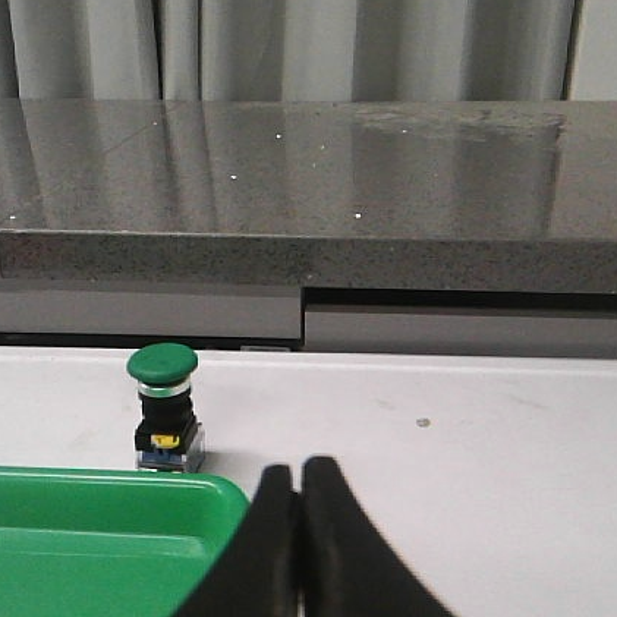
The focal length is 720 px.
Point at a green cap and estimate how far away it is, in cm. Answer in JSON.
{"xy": [161, 364], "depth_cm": 38.8}
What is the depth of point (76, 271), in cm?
53.5
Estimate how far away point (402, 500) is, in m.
0.404
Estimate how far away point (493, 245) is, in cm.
50.2
